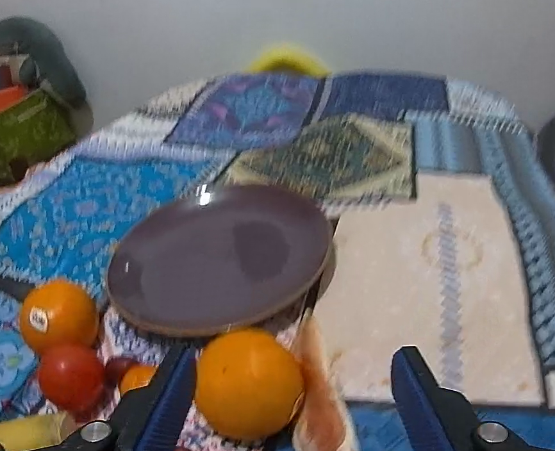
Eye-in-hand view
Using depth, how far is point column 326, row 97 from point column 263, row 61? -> Approximately 2.7 feet.
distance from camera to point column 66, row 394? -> About 0.7 feet.
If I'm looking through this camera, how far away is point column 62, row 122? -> It's roughly 5.1 feet from the lens.
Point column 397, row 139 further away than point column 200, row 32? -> nope
